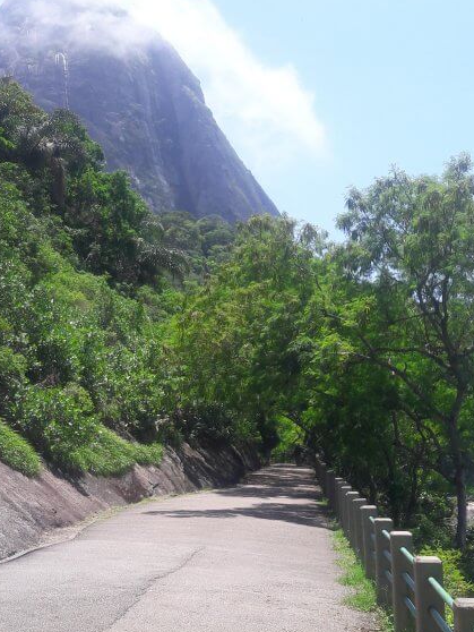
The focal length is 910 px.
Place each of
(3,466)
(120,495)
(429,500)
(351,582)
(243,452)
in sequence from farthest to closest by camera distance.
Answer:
(243,452), (429,500), (120,495), (3,466), (351,582)

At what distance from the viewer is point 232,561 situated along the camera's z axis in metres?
13.0

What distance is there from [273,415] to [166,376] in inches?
156

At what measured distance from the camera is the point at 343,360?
2400 centimetres

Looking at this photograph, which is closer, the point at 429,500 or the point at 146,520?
the point at 146,520

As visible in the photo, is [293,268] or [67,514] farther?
[293,268]

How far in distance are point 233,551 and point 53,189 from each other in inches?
1672

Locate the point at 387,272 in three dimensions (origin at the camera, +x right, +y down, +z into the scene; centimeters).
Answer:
(393, -113, 2390)

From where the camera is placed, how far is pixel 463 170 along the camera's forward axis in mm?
23396

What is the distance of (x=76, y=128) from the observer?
194 feet

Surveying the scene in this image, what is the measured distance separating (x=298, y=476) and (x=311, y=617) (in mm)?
38165

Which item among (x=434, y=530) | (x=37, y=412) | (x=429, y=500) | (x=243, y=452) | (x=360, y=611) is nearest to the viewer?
(x=360, y=611)

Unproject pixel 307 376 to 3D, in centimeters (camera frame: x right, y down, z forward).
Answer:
(203, 176, 2638)

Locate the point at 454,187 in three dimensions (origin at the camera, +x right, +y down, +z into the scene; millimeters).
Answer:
(5267, -3109, 22265)

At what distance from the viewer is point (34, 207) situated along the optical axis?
48.6m

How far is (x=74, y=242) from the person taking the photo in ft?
176

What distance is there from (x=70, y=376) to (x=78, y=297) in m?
14.0

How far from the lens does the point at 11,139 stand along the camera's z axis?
5038 cm

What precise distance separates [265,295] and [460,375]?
7.76m

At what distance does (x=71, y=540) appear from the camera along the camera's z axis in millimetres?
14460

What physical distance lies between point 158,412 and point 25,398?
11827mm

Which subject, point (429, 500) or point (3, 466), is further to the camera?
point (429, 500)

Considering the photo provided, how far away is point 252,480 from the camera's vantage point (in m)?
42.4
